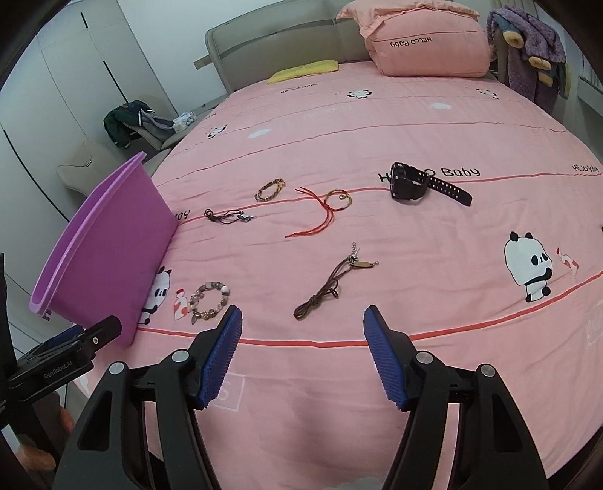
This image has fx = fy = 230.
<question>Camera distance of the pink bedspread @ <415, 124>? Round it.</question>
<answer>46cm</answer>
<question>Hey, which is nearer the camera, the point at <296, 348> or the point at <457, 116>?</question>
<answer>the point at <296, 348></answer>
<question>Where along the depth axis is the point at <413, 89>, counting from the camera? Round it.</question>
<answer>63cm</answer>
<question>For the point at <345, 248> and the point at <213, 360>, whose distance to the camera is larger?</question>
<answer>the point at <345, 248></answer>
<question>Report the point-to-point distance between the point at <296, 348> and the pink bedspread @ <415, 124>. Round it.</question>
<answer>56cm</answer>
